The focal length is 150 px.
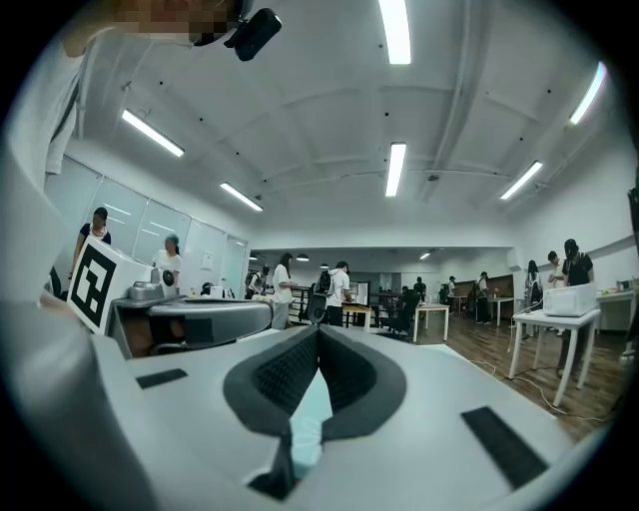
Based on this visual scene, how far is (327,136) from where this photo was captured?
239.6 cm

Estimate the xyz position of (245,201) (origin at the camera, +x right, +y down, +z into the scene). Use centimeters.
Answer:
(-159.7, -114.8, 302.2)

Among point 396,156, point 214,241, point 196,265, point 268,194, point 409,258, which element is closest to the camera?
point 396,156

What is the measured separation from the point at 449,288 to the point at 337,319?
5088 millimetres

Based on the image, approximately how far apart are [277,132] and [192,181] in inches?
91.93

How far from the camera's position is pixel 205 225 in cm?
321.9

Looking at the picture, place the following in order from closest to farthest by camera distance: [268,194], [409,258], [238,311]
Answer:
[238,311]
[268,194]
[409,258]

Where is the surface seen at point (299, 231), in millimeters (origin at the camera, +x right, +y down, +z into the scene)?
(-559, -660, 4390)

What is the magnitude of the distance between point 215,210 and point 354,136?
147.28 inches

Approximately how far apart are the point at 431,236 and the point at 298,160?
11.922ft

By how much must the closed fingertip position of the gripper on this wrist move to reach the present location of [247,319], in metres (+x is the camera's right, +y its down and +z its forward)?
(-0.050, 0.001, 0.003)

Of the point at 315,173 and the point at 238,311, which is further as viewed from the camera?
the point at 315,173

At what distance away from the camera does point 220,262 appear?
363.4 centimetres

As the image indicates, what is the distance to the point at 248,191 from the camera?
3947 mm

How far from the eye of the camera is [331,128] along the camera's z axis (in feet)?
7.279

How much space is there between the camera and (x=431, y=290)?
183.02 inches

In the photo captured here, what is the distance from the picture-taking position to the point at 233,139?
232.4cm

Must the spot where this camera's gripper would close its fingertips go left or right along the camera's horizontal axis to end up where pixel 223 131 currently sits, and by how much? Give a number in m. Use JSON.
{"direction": "left", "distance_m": 1.777}

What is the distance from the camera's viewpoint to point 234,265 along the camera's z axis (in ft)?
13.486

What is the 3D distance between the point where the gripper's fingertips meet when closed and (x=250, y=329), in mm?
50

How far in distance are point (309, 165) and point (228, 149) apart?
180.3 cm

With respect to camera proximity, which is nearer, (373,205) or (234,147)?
(234,147)

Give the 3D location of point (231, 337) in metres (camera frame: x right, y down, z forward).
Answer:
(-0.068, 0.066, 0.100)

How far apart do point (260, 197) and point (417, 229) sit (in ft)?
12.320

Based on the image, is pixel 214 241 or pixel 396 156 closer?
pixel 396 156

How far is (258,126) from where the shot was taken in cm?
216.3

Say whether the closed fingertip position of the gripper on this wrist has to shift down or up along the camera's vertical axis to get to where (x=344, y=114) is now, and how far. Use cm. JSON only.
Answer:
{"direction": "up", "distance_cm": 231.7}
